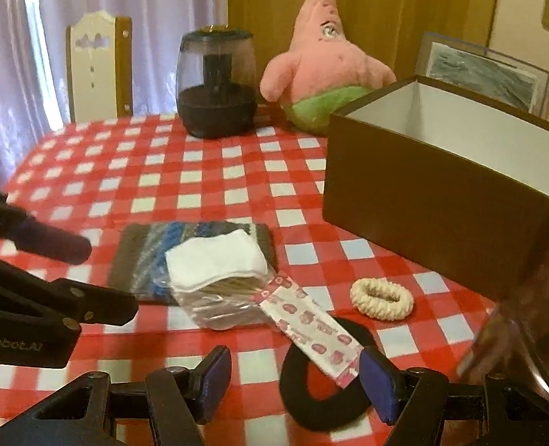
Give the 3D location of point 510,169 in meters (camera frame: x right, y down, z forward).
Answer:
(0.325, -0.083, 0.426)

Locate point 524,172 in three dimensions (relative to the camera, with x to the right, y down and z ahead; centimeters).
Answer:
(34.2, -8.0, 41.2)

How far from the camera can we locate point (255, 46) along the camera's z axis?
56.9 cm

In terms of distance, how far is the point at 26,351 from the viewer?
3.82 inches

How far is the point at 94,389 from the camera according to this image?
3.15 inches

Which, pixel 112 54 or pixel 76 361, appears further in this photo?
pixel 112 54

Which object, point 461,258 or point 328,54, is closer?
point 461,258

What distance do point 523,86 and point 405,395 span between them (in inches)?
22.35

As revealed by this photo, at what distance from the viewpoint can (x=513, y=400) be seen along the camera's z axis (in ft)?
0.239

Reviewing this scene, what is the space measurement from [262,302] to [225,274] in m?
0.033

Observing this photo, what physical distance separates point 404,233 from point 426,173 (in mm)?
68

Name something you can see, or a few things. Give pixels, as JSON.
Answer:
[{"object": "black fabric ring", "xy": [324, 411]}]

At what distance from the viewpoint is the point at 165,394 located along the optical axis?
0.277 ft

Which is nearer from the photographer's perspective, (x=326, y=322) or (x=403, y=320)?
(x=326, y=322)

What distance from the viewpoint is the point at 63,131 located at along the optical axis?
582 millimetres

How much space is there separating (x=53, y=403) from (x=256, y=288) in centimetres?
19.4

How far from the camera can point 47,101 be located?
4.081ft

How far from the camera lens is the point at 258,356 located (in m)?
0.250
